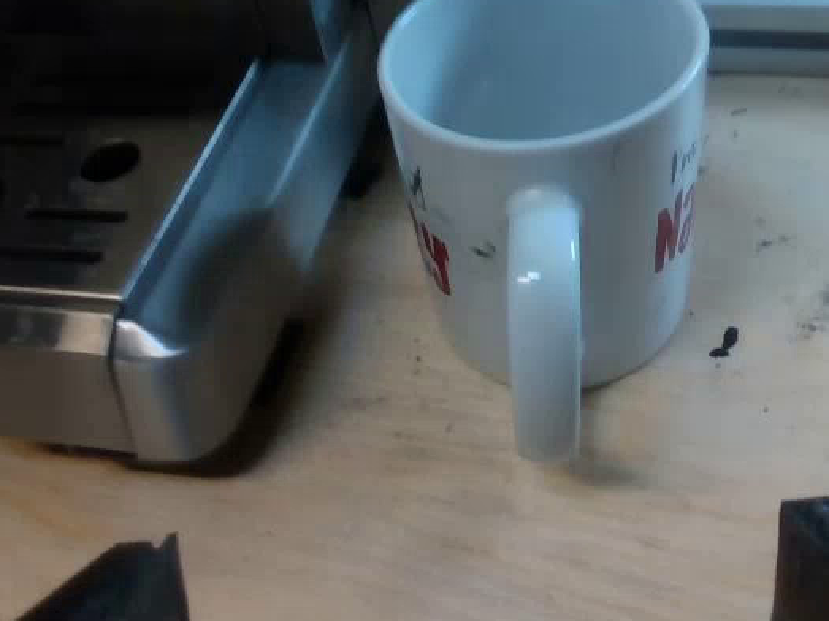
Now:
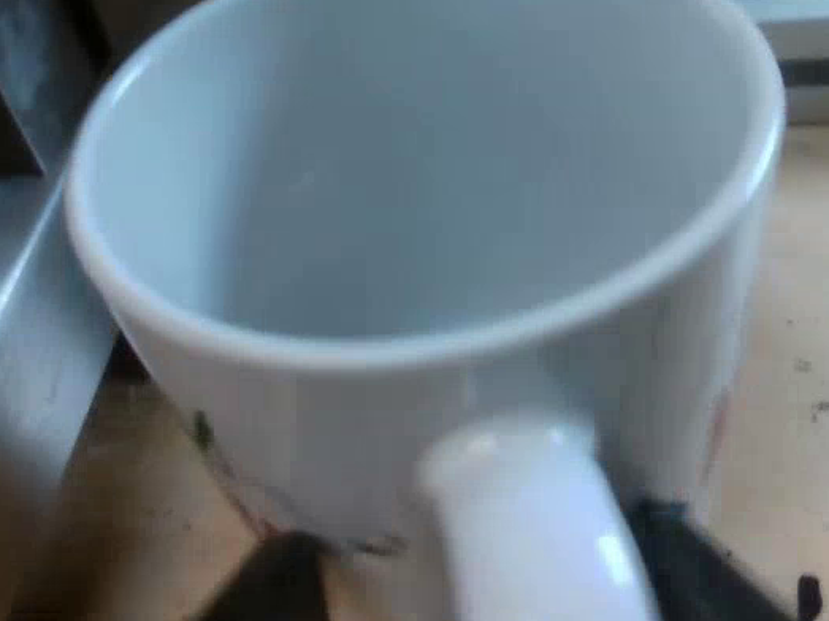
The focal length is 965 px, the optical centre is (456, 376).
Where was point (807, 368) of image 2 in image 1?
[761, 221]
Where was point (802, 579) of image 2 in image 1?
[729, 328]
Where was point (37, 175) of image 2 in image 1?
[321, 63]
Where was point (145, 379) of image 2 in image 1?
[356, 198]
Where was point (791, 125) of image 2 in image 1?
[788, 75]
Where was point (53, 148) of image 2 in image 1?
[330, 49]
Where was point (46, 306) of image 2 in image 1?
[323, 138]
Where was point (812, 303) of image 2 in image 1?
[774, 186]
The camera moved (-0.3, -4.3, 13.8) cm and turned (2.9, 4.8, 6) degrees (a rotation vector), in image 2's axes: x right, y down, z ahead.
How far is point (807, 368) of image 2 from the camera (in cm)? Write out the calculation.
Same point in image 1: (761, 221)
Lens distortion: small
Corrected for the turn = (761, 221) rotated by (-2.9, -4.8, -6) degrees = (658, 248)
Parallax in x = 658 - 807 = -149 px
Pixels from centre = 658 - 456 = 202 px
Depth = (focal length · move right - pixels from centre · move ahead) / parallax = (965 · (-0.3) - 202 · 13.8) / (-149) = (-289.5 - 2787.6) / (-149) = -3077.1 / (-149) = 20.7 cm
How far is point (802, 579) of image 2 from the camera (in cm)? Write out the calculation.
Same point in image 1: (729, 328)
Lens distortion: small
Corrected for the turn = (729, 328) rotated by (-2.9, -4.8, -6) degrees = (639, 354)
Parallax in y = 354 - 579 = -225 px
Pixels from centre = 354 - 376 = -22 px
Depth = (focal length · move down - pixels from centre · move ahead) / parallax = (965 · (-4.3) - (-22) · 13.8) / (-225) = (-4149.5 - (-303.6)) / (-225) = -3845.9 / (-225) = 17.1 cm
